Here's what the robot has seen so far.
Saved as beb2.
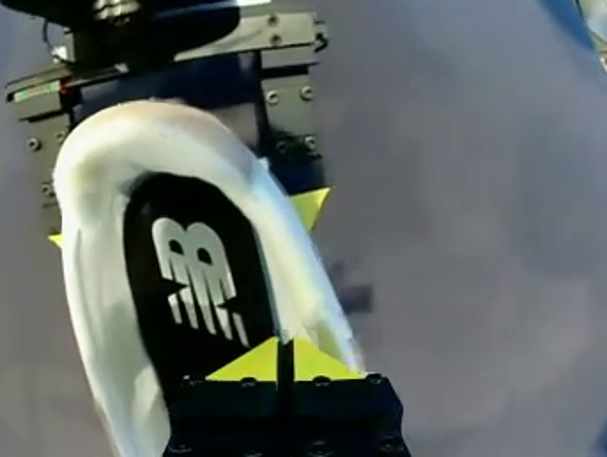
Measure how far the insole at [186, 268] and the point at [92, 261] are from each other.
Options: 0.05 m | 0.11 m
0.05 m
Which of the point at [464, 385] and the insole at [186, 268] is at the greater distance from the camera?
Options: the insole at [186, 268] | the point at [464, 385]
the point at [464, 385]
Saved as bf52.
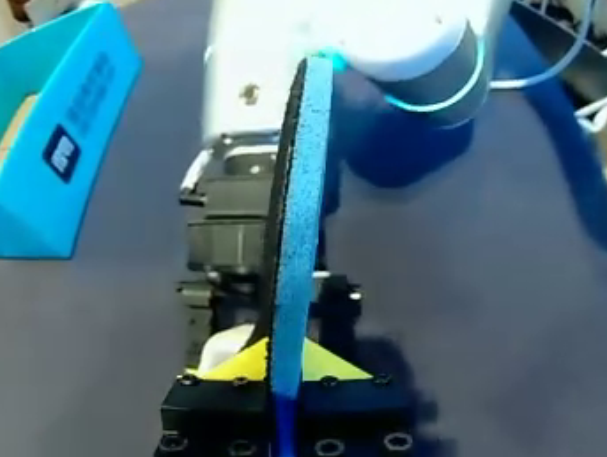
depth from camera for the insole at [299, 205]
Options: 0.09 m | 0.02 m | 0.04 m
0.09 m
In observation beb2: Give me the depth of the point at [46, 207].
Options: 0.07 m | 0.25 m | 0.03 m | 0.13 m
0.13 m
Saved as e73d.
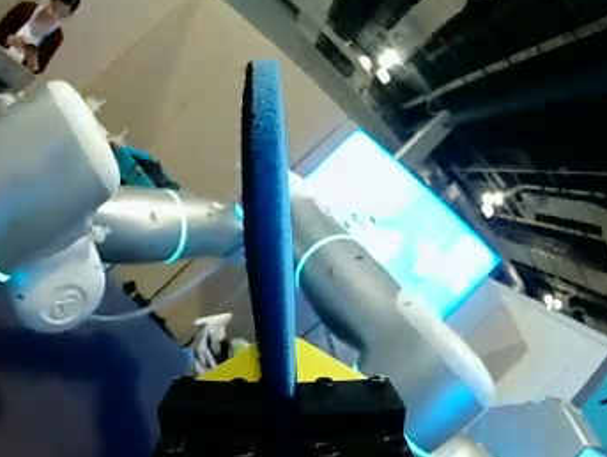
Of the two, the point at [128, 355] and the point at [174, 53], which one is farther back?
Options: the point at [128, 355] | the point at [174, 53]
the point at [174, 53]
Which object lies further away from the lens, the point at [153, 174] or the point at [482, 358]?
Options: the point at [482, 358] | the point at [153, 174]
the point at [482, 358]
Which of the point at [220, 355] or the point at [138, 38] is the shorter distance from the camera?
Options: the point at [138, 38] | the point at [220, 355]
the point at [220, 355]
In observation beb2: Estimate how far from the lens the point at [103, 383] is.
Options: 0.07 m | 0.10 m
0.10 m
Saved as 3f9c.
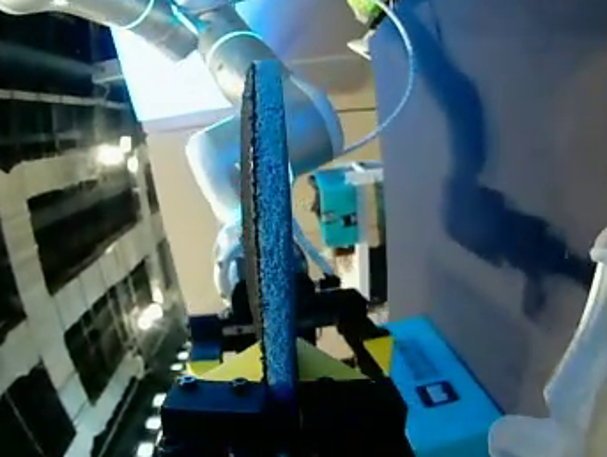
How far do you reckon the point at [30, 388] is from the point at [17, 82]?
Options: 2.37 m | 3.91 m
3.91 m
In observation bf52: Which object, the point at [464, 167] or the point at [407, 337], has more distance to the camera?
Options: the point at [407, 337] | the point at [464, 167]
the point at [464, 167]
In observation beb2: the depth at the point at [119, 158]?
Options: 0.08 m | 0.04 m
0.08 m
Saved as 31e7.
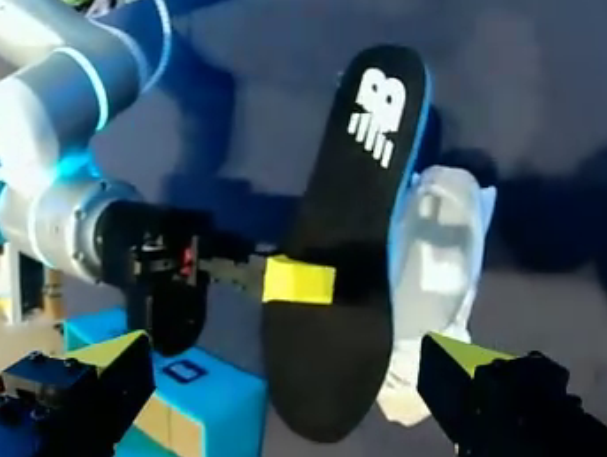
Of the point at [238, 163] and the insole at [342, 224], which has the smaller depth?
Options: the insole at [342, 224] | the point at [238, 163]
the insole at [342, 224]
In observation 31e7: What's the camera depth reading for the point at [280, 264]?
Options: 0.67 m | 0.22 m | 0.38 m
0.22 m
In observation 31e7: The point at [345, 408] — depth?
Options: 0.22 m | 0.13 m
0.22 m
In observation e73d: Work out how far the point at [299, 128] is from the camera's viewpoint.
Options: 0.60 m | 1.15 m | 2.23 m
2.23 m
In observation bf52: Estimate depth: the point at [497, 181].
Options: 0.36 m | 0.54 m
0.36 m
